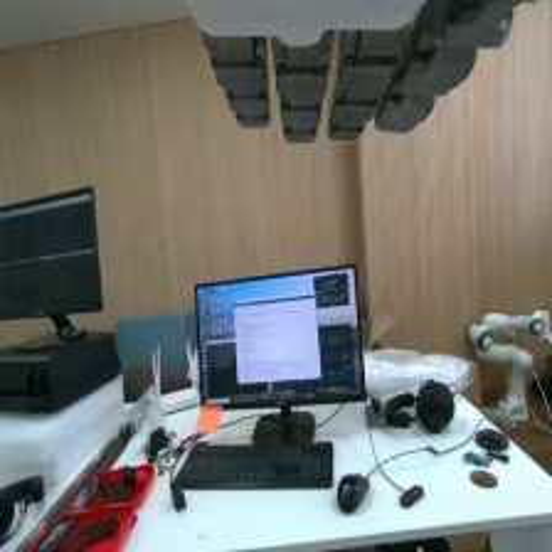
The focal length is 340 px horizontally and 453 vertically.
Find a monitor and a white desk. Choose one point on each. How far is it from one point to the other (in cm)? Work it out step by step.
Monitor: pixel (277, 343), depth ≈ 109.7 cm
White desk: pixel (284, 523), depth ≈ 77.3 cm
Offset across the image ≈ 26.4 cm
Depth offset = 109.7 - 77.3 = 32.4 cm
Straight-line distance = sqrt(offset across the image^2 + depth offset^2) = sqrt(26.4^2 + 32.4^2) = 41.8 cm
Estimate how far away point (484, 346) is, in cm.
241.5
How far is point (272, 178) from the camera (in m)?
2.735
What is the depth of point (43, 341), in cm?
122.7
